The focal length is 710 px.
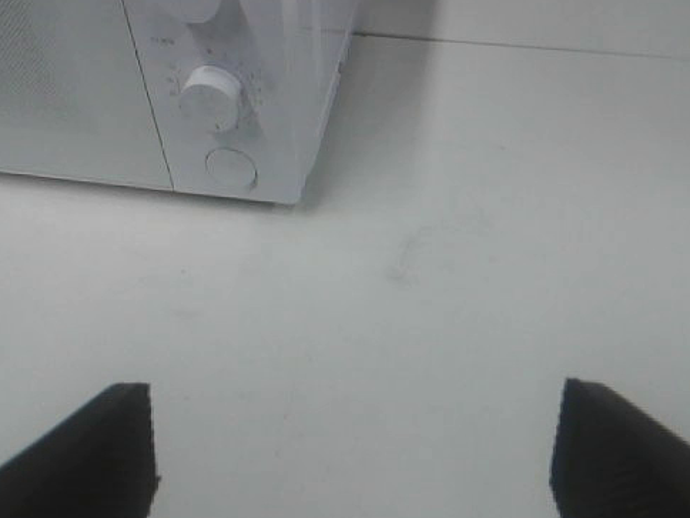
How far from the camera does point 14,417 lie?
42.2 cm

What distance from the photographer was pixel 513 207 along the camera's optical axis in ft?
1.723

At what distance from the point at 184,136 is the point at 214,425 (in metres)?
0.190

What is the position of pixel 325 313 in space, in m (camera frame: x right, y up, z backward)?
(-0.013, -0.035, -0.465)

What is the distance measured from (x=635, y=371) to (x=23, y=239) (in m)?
0.420

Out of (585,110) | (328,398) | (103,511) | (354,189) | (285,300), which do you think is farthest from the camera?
(585,110)

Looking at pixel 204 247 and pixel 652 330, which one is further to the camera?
pixel 204 247

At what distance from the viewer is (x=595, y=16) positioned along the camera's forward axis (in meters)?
0.685

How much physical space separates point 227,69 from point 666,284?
0.318m

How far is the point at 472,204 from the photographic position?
52.8cm

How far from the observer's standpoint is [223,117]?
0.433 meters

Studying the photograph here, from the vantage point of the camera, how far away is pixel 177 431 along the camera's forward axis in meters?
0.414

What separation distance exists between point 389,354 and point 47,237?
26.0 cm

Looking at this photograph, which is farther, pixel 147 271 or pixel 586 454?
pixel 147 271

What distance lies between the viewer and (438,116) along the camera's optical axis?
1.950 ft

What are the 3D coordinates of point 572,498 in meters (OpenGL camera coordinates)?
(0.036, -0.038, -0.114)

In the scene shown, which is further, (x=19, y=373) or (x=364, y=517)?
(x=19, y=373)

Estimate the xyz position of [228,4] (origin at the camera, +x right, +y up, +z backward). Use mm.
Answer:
(-64, 140, -393)

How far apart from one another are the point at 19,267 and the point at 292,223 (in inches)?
7.47

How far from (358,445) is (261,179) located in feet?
0.637

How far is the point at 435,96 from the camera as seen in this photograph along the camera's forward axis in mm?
611

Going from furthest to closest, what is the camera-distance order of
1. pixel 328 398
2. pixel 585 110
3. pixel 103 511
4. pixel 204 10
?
pixel 585 110 > pixel 328 398 > pixel 204 10 > pixel 103 511

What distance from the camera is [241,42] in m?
0.409
